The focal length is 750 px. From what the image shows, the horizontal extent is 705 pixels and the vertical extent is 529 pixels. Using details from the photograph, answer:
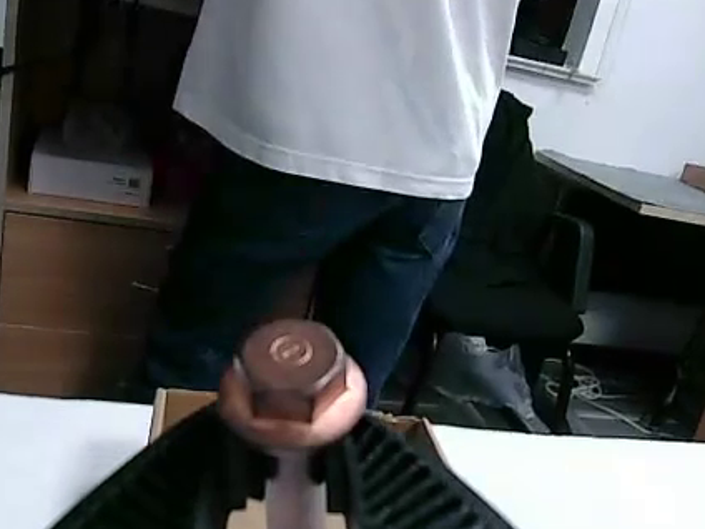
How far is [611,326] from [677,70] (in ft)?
3.06

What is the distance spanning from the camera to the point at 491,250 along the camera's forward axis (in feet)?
7.50

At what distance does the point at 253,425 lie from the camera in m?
0.11

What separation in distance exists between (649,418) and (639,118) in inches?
41.54

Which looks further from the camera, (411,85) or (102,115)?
(102,115)

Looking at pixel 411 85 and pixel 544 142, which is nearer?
pixel 411 85

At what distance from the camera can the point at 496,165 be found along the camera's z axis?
7.291ft

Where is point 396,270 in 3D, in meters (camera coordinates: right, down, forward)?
(0.061, 0.008, 1.044)

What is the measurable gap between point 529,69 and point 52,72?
1691mm

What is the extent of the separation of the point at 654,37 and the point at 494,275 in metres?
1.16

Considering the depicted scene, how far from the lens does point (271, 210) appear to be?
2.994 ft

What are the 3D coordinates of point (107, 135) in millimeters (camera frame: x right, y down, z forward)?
(-462, -243, 1408)

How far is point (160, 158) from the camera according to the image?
1.43 m

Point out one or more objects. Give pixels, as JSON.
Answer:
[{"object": "cardboard box", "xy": [173, 413]}]

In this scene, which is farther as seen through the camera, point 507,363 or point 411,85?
point 507,363

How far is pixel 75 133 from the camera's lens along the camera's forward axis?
1.39 meters

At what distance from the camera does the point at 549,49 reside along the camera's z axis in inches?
102.58

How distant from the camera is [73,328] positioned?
1352mm
